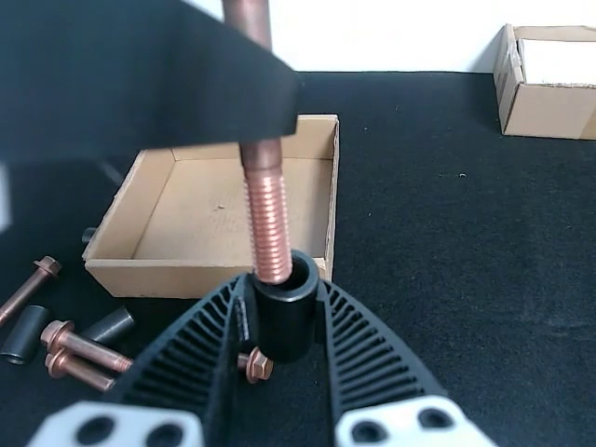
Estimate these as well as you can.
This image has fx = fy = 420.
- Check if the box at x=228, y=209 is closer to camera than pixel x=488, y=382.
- no
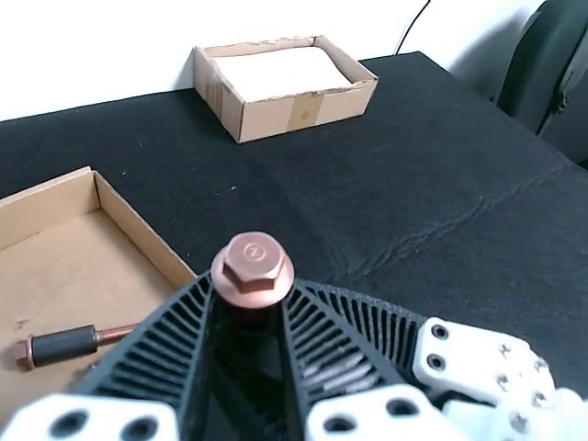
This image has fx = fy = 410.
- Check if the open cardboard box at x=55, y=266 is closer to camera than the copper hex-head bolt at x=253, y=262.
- no
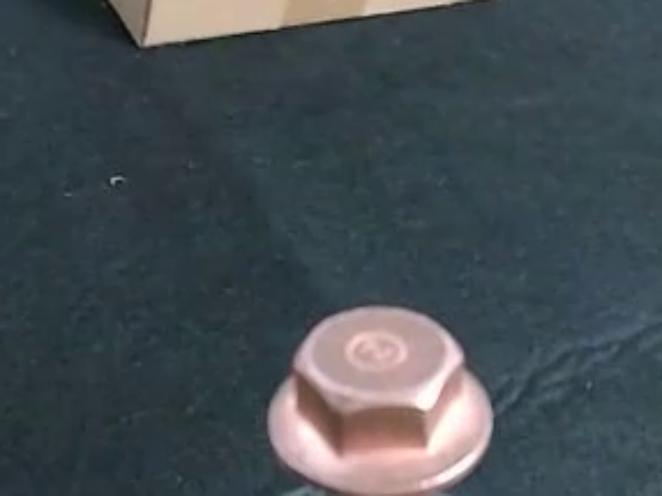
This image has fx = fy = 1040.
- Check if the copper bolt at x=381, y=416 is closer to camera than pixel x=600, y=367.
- yes
